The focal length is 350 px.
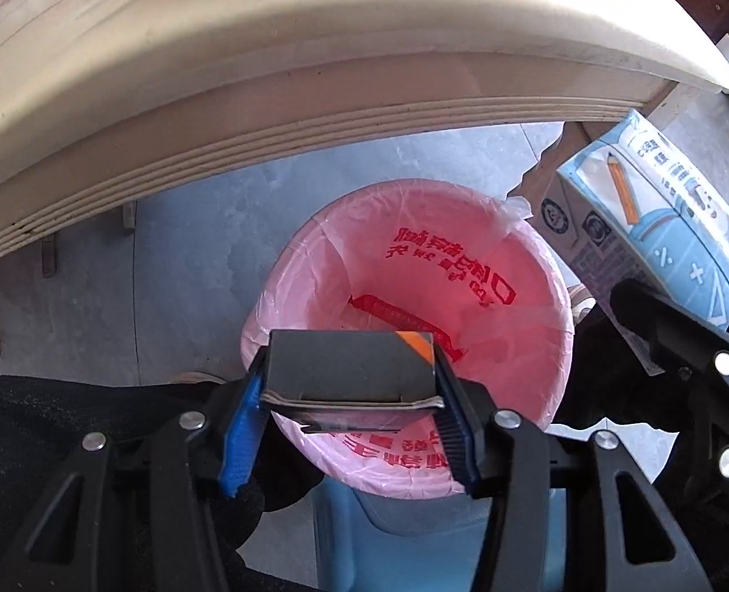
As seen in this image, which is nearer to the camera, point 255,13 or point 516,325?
point 255,13

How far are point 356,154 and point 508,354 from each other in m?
0.434

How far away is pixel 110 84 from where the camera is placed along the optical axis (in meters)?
0.085

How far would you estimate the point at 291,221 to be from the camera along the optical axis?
1.847 feet

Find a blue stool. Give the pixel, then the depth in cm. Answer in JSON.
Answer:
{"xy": [437, 545], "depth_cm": 26.6}

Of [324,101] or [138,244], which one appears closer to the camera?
[324,101]

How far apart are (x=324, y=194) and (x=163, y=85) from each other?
0.488m

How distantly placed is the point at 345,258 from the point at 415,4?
26.6 centimetres

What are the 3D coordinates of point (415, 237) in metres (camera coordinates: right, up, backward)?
(0.054, 0.060, -0.359)

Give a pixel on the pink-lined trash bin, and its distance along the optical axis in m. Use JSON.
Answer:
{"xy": [534, 267], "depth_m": 0.281}

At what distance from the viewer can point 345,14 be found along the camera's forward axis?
92 millimetres

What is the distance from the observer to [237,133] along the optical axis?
0.532 feet

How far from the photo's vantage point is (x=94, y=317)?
51.0cm

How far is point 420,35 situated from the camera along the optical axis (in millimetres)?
105

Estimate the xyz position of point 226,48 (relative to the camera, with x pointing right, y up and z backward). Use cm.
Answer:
(-4.8, 8.6, -9.2)

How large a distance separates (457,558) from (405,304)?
13.94 inches

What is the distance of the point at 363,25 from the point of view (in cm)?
9.7

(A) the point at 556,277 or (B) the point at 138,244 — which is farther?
(B) the point at 138,244

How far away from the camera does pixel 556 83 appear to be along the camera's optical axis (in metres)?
0.163
